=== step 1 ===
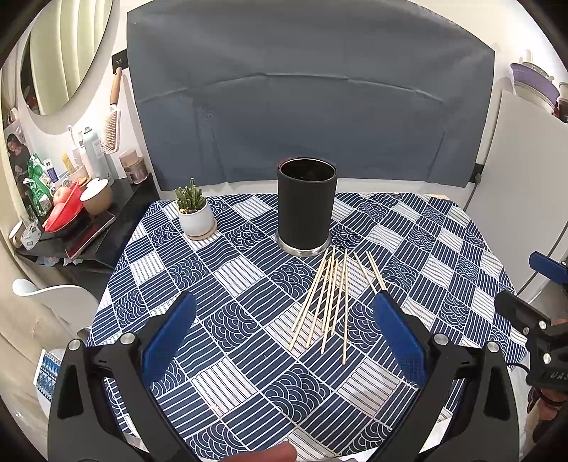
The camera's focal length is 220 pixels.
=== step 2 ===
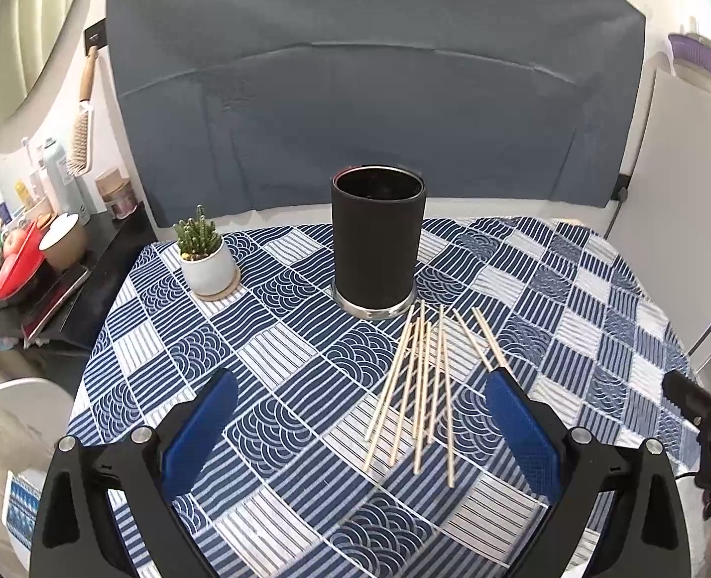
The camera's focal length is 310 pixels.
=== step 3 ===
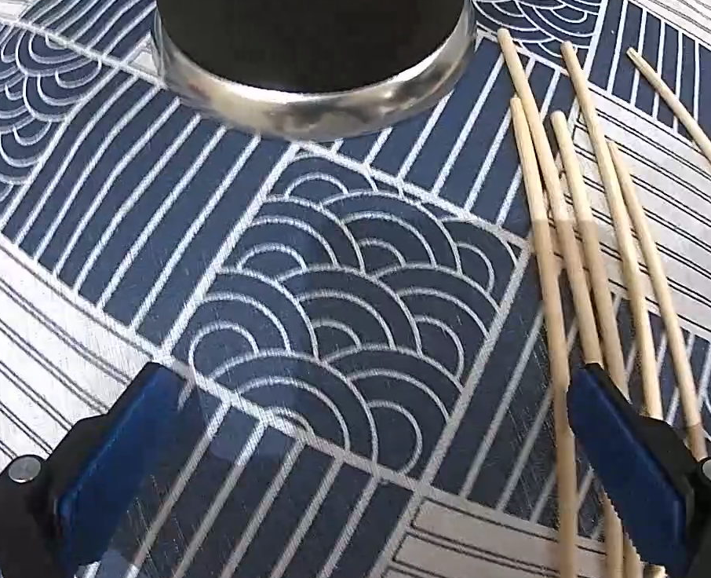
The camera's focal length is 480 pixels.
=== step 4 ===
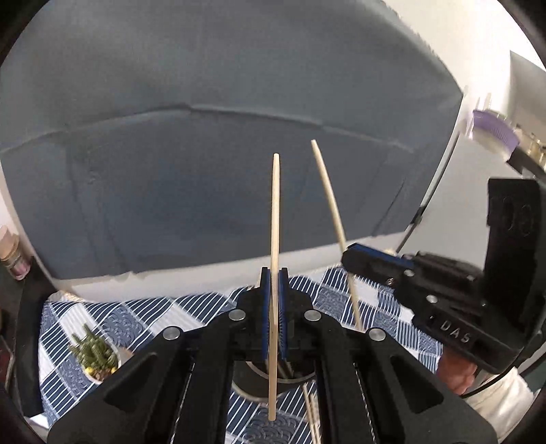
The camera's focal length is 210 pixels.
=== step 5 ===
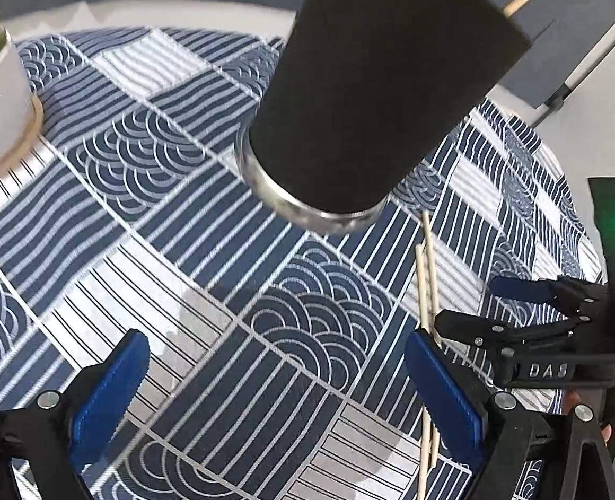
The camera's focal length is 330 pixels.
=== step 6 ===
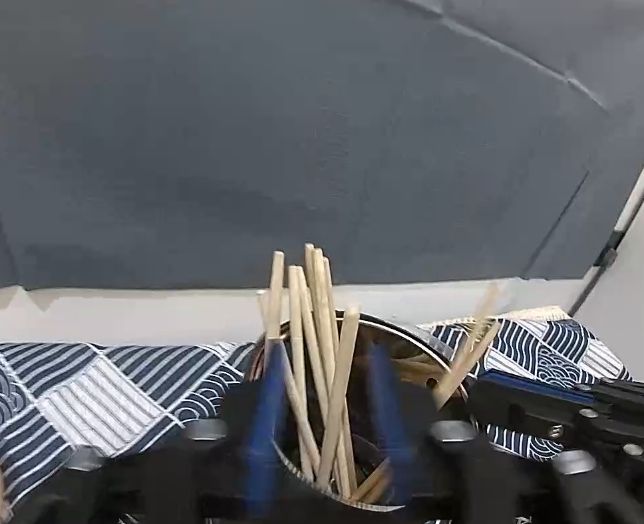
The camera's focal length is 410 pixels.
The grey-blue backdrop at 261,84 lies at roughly 11.5 inches from the camera.
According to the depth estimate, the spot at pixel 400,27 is 11.7 inches from the camera.
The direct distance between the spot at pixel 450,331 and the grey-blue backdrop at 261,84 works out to 13.6 inches.
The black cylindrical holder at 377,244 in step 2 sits 12.8 inches from the camera.
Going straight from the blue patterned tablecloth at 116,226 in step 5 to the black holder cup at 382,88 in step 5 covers 6.0 inches.
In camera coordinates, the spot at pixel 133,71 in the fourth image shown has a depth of 6.5 inches.
